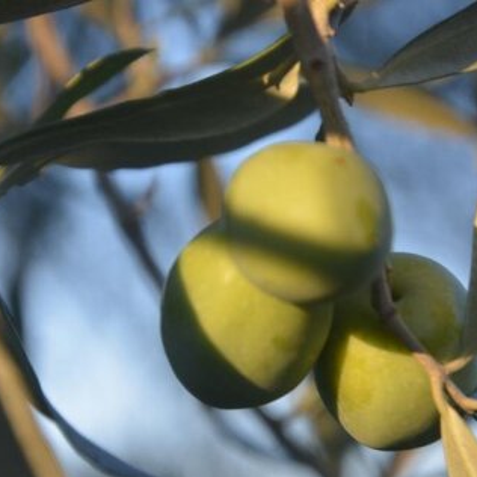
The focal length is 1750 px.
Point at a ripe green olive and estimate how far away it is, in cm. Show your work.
Pixel: (387, 363)
Endpoints: (360, 441), (432, 260)
Size in pixels = sqrt((432 - 360)**2 + (441 - 260)**2) = 195 px
Physical size ~ 2.2 cm
Distance from the camera = focal length * physical size / size in pixels = 1750 * 2.2 / 195 = 19.7 cm
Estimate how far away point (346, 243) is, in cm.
17.0
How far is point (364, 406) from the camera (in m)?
0.197
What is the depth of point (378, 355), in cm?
19.5
